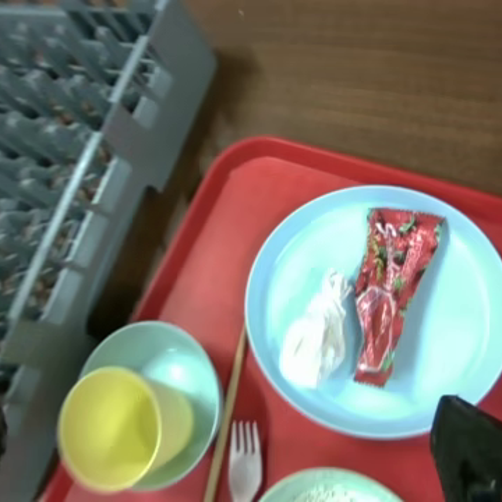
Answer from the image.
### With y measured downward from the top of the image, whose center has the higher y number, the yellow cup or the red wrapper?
the yellow cup

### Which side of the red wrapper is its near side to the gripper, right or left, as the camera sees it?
left

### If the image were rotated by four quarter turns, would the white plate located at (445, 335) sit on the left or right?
right

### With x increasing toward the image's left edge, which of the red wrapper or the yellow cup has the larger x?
the yellow cup

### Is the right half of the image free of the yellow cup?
yes

